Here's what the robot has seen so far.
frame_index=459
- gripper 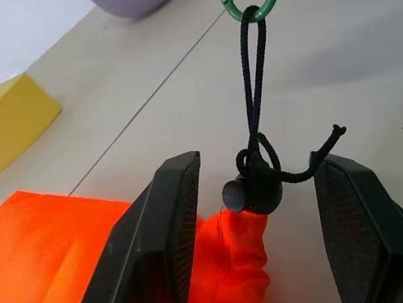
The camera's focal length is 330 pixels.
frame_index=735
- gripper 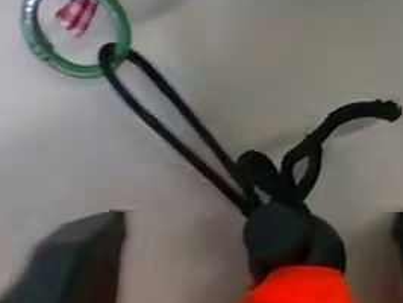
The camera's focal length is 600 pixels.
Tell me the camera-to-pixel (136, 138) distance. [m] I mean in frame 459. 0.235
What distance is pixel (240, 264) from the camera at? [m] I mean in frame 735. 0.105
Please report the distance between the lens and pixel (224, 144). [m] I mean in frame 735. 0.115
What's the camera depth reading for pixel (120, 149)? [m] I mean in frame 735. 0.121
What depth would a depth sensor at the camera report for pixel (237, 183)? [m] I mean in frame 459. 0.105
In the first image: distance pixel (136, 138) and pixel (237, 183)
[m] 0.143
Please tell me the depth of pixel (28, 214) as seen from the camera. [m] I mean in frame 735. 0.122
